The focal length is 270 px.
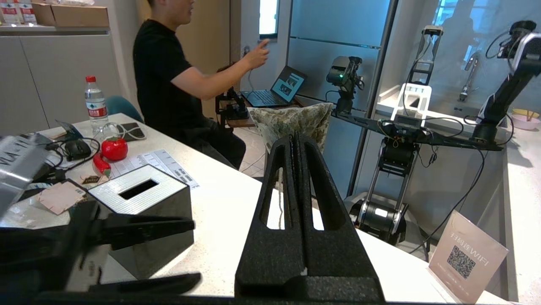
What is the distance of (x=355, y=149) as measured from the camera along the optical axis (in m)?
1.879

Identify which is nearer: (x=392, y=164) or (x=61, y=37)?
(x=392, y=164)

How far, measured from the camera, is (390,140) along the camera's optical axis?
1.368 m

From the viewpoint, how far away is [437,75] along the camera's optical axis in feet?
6.052

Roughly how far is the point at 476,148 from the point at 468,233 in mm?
986

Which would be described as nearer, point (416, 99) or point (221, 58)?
point (416, 99)

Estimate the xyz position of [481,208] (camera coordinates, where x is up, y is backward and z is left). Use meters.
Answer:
(-0.264, -1.298, -1.017)

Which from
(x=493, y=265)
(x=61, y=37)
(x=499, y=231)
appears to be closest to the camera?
(x=493, y=265)

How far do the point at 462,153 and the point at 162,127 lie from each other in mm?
1572

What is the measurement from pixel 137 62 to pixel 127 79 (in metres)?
1.166

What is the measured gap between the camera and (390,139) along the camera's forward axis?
4.488ft

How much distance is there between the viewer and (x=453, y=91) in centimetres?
184.0

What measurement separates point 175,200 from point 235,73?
33.33 inches

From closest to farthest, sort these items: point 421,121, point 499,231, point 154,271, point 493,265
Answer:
point 493,265 → point 154,271 → point 499,231 → point 421,121

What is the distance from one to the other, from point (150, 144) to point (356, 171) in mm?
1419

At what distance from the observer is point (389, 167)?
4.614 ft

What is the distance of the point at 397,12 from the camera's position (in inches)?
57.10

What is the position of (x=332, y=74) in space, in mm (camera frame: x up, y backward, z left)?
(357, -1248, -287)

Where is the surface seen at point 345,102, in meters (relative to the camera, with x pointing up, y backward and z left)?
(0.278, -1.496, -0.414)

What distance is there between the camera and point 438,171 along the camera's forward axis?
158.2 centimetres

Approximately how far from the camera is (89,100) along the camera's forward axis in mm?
1014

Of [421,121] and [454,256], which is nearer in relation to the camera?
[454,256]

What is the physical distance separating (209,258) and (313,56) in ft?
5.045
